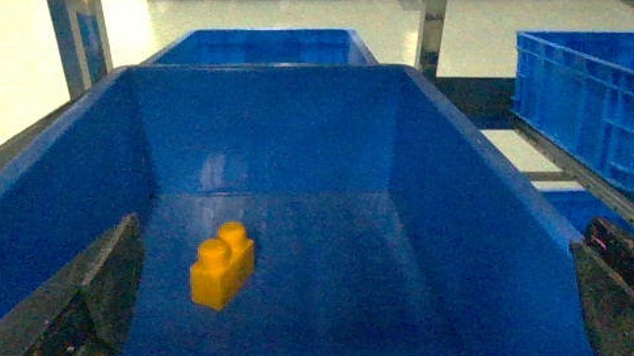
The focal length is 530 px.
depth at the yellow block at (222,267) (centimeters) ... 47
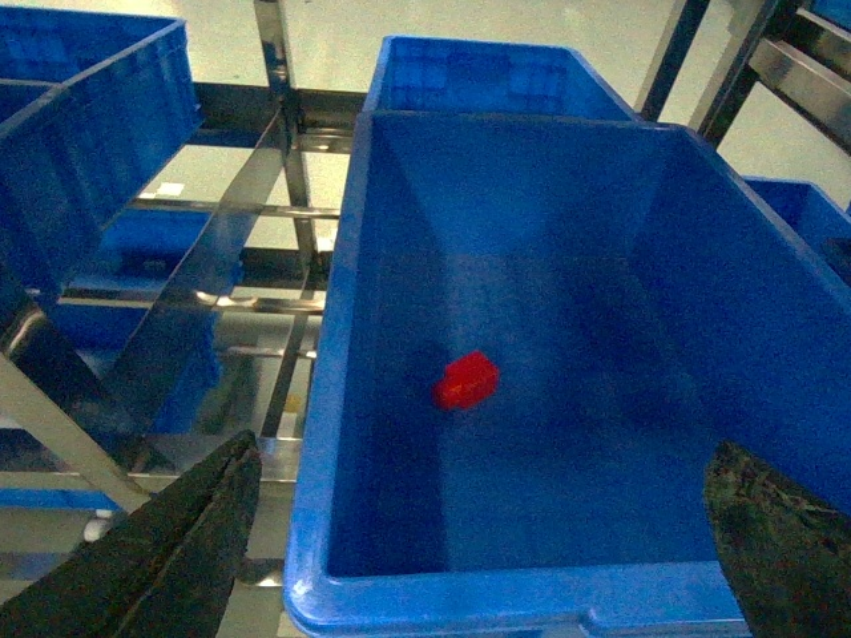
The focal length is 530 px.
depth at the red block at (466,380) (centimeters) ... 46
